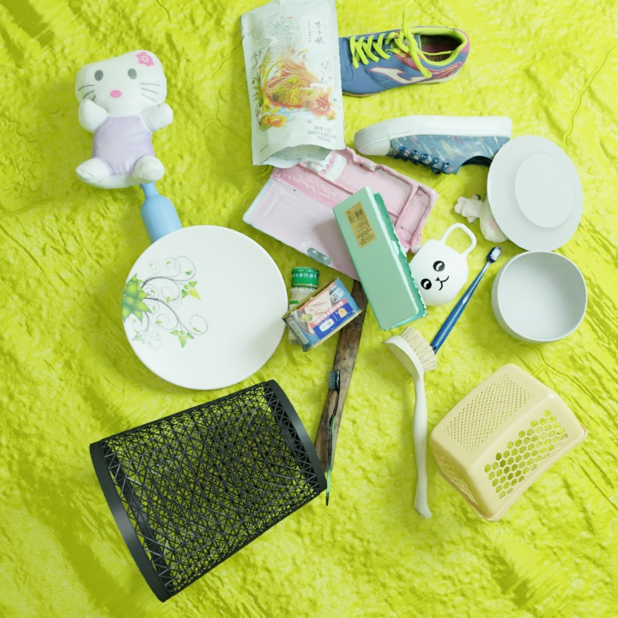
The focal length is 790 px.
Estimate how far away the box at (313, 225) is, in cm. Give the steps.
Endpoints: (271, 172), (419, 248)
Physical size ≈ 23.7 cm
Size in the image = sqrt((419 - 271)^2 + (248 - 172)^2) = 166 px
Depth = focal length * physical size / size in the image = 790 * 23.7 / 166 = 112.8 cm
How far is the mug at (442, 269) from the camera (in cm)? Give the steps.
Endpoints: (415, 283), (476, 242)
Physical size ≈ 10.4 cm
Size in the image = sqrt((476 - 415)^2 + (283 - 242)^2) = 73 px
Depth = focal length * physical size / size in the image = 790 * 10.4 / 73 = 112.5 cm
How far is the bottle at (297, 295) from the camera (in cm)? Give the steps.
Endpoints: (305, 267), (299, 344)
Physical size ≈ 11.0 cm
Size in the image = sqrt((305 - 299)^2 + (344 - 267)^2) = 77 px
Depth = focal length * physical size / size in the image = 790 * 11.0 / 77 = 112.9 cm
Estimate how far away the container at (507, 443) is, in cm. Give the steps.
Endpoints: (452, 486), (553, 390)
Physical size ≈ 19.2 cm
Size in the image = sqrt((553 - 452)^2 + (486 - 390)^2) = 139 px
Depth = focal length * physical size / size in the image = 790 * 19.2 / 139 = 109.1 cm
